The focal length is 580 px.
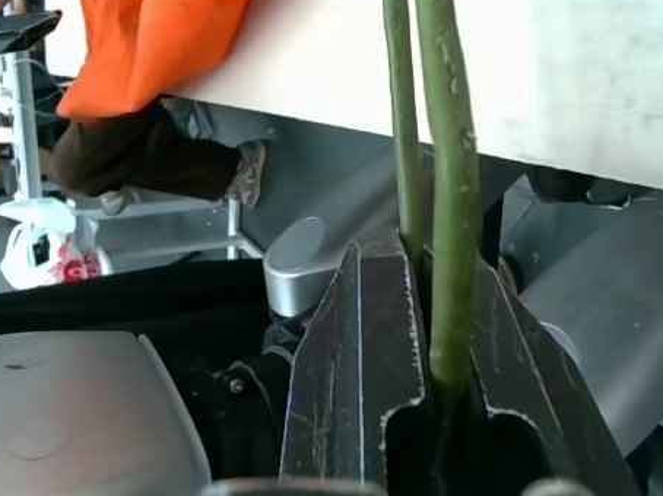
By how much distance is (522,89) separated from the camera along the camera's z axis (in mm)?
143

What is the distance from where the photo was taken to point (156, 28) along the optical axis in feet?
0.80

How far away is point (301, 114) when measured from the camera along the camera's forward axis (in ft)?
0.74

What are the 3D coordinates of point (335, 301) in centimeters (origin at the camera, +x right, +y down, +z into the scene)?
(0.1, 0.7, 7.3)

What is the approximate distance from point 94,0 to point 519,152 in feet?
1.12

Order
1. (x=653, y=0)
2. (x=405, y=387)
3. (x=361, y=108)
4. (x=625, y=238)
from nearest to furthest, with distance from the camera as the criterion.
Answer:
(x=405, y=387)
(x=653, y=0)
(x=361, y=108)
(x=625, y=238)

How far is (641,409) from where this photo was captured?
258 millimetres

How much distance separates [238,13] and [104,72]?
0.556 ft

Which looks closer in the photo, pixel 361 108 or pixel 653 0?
pixel 653 0

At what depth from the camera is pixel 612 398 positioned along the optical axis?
25.4cm

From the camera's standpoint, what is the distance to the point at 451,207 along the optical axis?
60 mm

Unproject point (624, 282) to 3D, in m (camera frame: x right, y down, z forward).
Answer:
(0.150, 0.018, 0.286)

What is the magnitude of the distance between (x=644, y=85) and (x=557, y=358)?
0.270 feet

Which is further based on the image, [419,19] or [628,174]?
[628,174]

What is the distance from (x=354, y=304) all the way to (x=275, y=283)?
407 mm

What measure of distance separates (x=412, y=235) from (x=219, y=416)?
181 mm

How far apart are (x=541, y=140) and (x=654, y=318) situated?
174mm

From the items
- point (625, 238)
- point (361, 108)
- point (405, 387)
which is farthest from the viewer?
point (625, 238)

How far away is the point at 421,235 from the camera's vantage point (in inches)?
3.42

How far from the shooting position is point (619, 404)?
0.833 ft

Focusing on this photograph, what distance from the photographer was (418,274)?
7.9cm

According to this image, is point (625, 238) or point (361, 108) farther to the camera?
point (625, 238)

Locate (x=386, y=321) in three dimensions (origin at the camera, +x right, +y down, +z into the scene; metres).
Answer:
(0.006, 0.008, 0.066)
